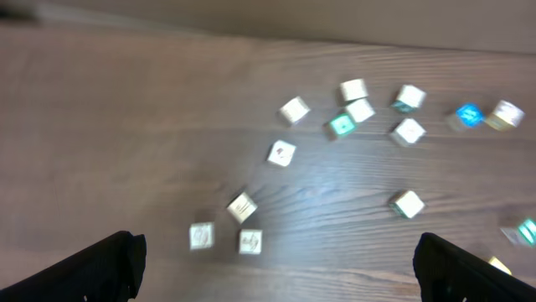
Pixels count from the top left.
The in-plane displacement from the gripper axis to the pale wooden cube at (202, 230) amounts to 10cm to the left and 20cm down.
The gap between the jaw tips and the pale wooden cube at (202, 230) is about 31cm.
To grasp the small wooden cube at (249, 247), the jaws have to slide left.
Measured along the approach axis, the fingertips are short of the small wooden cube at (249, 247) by 21cm.
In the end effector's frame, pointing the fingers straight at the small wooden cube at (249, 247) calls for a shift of 3cm to the left and 22cm down.
